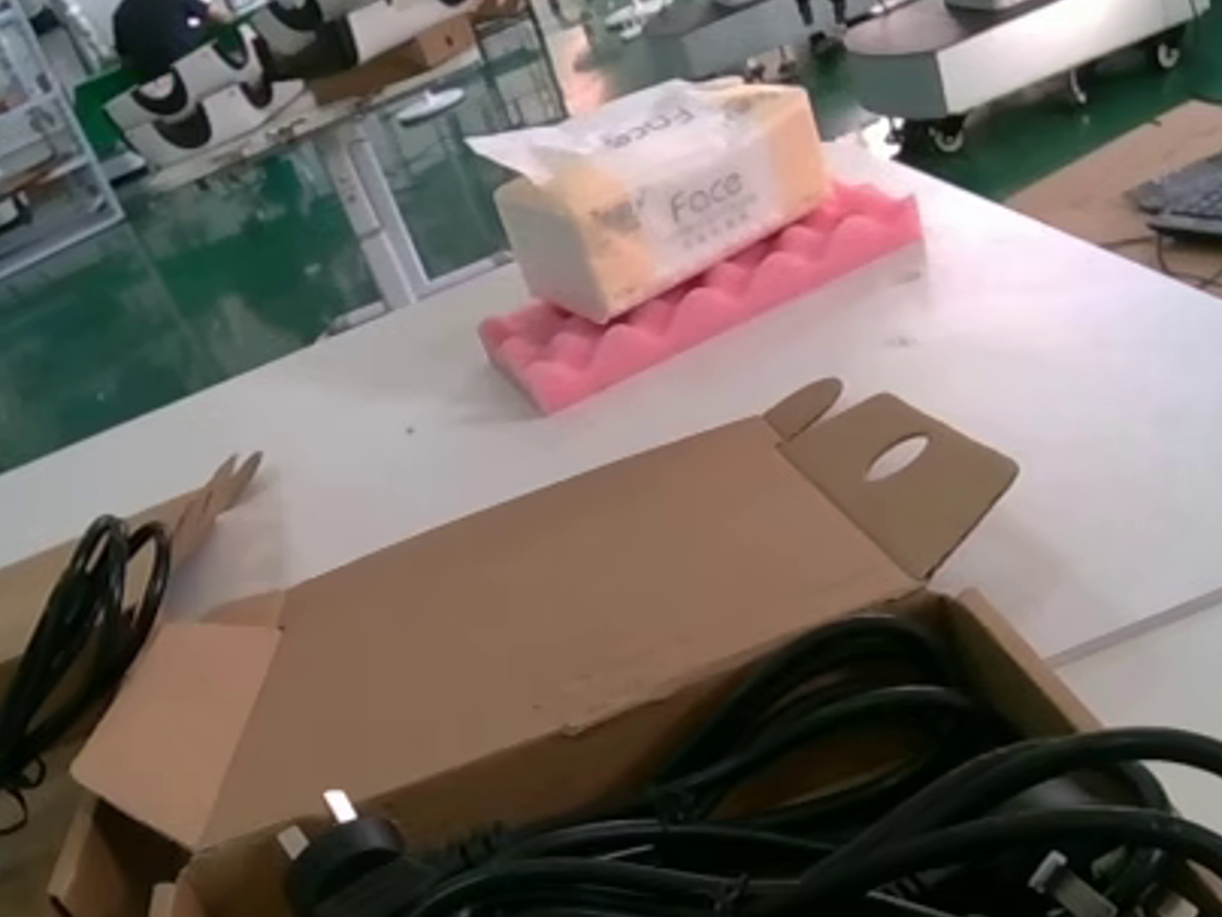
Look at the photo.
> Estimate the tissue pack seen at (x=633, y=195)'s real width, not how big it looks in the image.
Something like 17.4 cm.
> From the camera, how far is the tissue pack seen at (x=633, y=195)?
Roughly 59.8 cm from the viewpoint.
